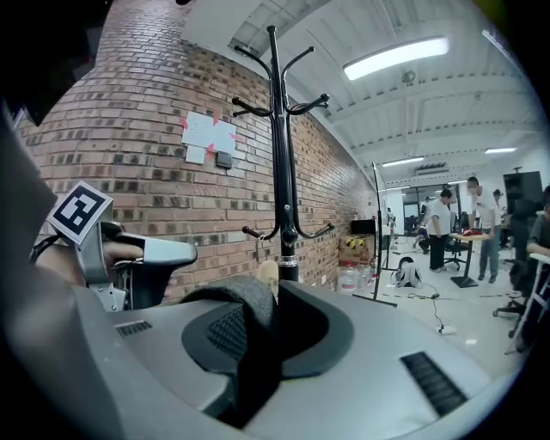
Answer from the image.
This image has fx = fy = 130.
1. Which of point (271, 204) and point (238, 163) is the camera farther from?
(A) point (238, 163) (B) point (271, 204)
B
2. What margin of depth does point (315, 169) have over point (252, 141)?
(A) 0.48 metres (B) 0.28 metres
A
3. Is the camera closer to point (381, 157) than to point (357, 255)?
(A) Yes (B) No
B
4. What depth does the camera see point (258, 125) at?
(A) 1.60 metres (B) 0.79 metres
B
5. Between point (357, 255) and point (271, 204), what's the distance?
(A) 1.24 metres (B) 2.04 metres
A
